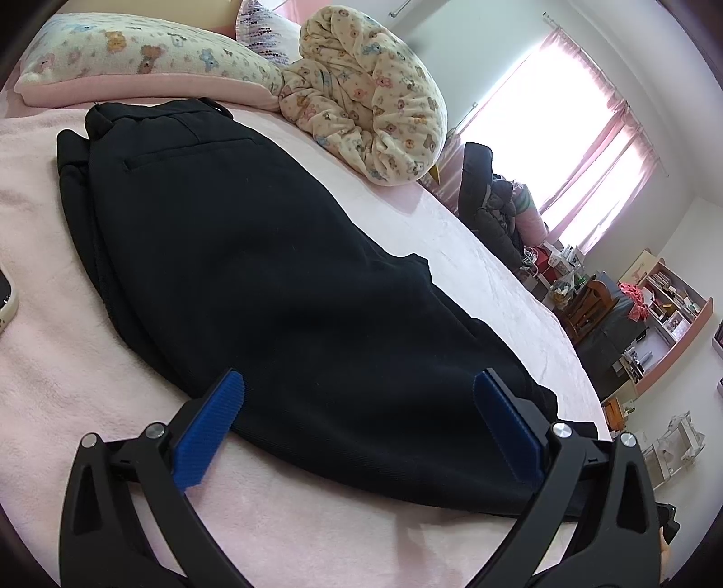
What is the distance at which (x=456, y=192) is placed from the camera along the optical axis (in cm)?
211.9

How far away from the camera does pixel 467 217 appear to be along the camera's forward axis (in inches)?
63.59

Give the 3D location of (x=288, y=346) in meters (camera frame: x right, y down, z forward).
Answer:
(-0.037, 0.026, 0.139)

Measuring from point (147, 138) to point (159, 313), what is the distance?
114 millimetres

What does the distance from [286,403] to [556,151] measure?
266.9 centimetres

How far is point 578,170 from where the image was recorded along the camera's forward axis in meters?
1.68

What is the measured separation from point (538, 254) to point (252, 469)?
245.8 centimetres

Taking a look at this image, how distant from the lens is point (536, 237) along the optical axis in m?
1.55

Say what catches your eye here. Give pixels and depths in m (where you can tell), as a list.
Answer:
- pink bed cover (54, 385)
- bear-print pillow (136, 54)
- rolled bear-print blanket (371, 104): 0.526 m
- phone (7, 294)
- curtained window (579, 118)

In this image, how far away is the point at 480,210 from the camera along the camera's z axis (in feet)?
4.84

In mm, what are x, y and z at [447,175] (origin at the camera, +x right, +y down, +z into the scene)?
(727, -1016, 2097)

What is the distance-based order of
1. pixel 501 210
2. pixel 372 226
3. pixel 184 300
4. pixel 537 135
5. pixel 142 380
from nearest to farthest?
pixel 142 380 → pixel 184 300 → pixel 372 226 → pixel 501 210 → pixel 537 135

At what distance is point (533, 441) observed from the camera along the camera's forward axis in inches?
2.47

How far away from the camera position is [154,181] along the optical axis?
10.9cm

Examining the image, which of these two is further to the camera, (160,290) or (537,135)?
(537,135)

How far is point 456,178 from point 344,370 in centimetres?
233.7

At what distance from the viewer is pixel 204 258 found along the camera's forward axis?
12.3cm

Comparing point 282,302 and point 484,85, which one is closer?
point 282,302
